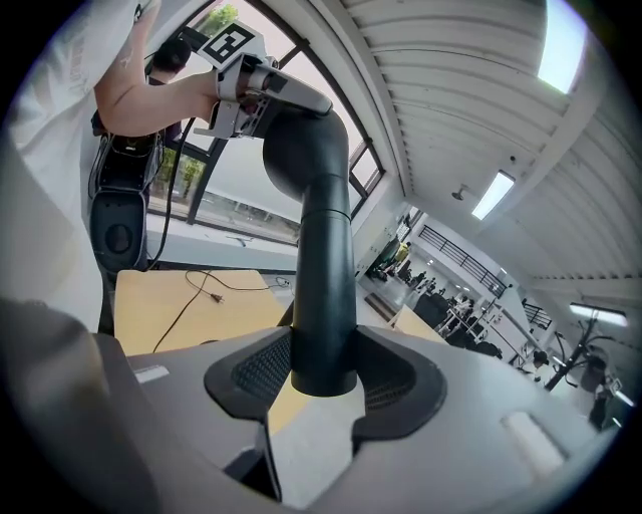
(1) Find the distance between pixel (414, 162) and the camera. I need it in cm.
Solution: 225.4 cm
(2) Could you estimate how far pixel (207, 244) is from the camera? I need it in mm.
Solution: 1248 mm
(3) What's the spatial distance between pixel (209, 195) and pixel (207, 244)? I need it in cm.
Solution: 53.2 cm
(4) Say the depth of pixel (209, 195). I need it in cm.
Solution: 130.0 cm
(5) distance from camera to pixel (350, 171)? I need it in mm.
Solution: 2214 mm
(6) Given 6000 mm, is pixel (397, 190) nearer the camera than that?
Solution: yes
